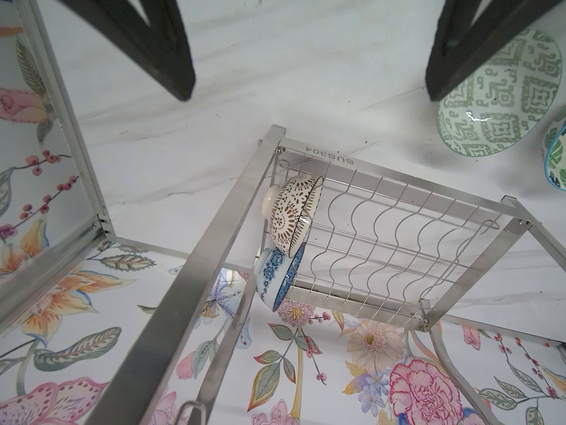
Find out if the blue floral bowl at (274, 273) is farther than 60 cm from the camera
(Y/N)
N
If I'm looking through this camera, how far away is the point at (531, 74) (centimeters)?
23.4 cm
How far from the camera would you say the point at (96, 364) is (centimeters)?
41.6 cm
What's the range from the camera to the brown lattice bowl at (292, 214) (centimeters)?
27.8 cm
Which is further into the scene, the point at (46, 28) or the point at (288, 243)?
The point at (46, 28)
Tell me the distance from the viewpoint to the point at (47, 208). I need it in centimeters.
49.0 cm
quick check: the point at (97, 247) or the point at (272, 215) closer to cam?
The point at (272, 215)
